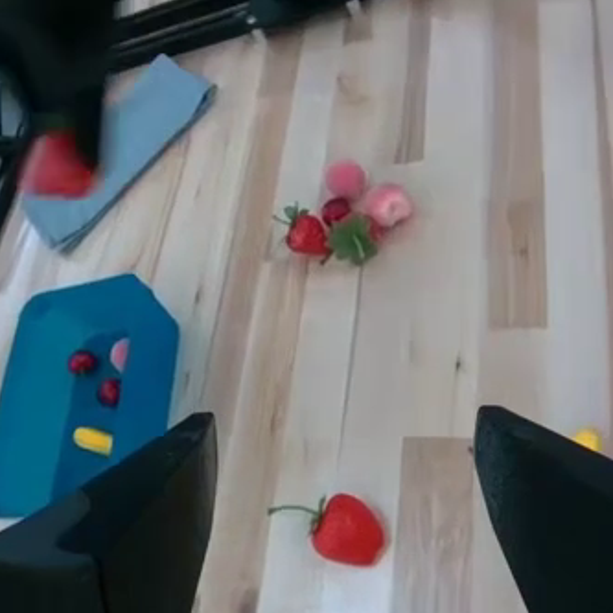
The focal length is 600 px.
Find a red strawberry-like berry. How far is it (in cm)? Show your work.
Pixel: (345, 525)
Endpoints: (313, 546), (352, 497)
Size in pixels = √((352 − 313)² + (546 − 497)²) = 63 px
Actual size ≈ 3.7 cm
Distance = focal length × actual size ÷ size in pixels = 600 × 3.7 ÷ 63 = 35.2 cm
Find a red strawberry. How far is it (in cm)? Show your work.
Pixel: (57, 177)
Endpoints: (57, 195), (62, 131)
Size in pixels = √((62 − 57)² + (195 − 131)²) = 64 px
Actual size ≈ 3.0 cm
Distance = focal length × actual size ÷ size in pixels = 600 × 3.0 ÷ 64 = 28.1 cm
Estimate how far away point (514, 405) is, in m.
0.372
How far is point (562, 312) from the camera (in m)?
0.384
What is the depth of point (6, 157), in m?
0.720
